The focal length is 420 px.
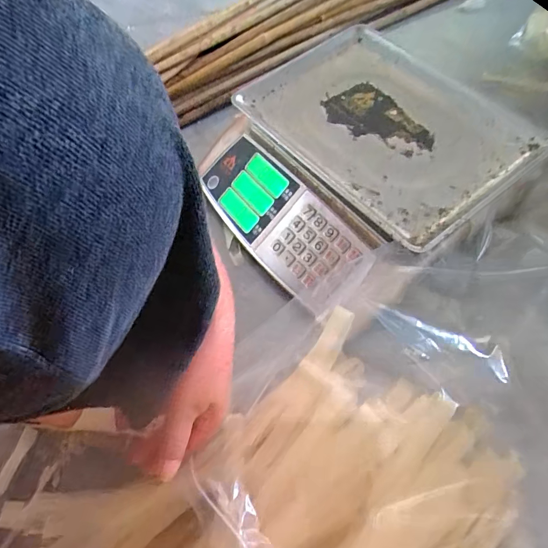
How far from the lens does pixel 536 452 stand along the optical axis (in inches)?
15.62

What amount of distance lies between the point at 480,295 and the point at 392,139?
216 millimetres

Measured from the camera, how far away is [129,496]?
1.330 ft

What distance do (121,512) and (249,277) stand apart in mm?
291

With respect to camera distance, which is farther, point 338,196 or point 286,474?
point 338,196

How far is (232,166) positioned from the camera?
0.596m

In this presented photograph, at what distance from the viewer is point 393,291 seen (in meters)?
0.446

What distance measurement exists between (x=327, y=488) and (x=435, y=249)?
271 mm

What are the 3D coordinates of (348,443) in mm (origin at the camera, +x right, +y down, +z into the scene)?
(62, 141, 344)

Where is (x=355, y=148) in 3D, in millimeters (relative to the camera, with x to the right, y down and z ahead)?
(100, -155, 514)

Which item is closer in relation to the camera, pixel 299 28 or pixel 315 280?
pixel 315 280

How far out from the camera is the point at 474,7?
0.833 meters

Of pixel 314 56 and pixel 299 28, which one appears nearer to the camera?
pixel 314 56

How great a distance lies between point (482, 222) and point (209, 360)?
14.16 inches

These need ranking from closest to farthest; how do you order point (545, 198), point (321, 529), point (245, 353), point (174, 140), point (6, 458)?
point (174, 140) → point (321, 529) → point (245, 353) → point (6, 458) → point (545, 198)

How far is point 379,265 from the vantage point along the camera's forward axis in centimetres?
44.9

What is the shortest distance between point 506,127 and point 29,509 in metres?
0.684

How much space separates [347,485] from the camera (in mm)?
341

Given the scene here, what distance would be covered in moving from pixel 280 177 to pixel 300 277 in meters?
0.138

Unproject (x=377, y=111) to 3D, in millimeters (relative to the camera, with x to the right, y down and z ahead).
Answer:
(138, -217, 557)

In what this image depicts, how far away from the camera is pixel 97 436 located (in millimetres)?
465

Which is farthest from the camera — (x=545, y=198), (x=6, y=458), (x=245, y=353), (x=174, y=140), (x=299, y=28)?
(x=299, y=28)

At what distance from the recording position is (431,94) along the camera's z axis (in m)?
0.563
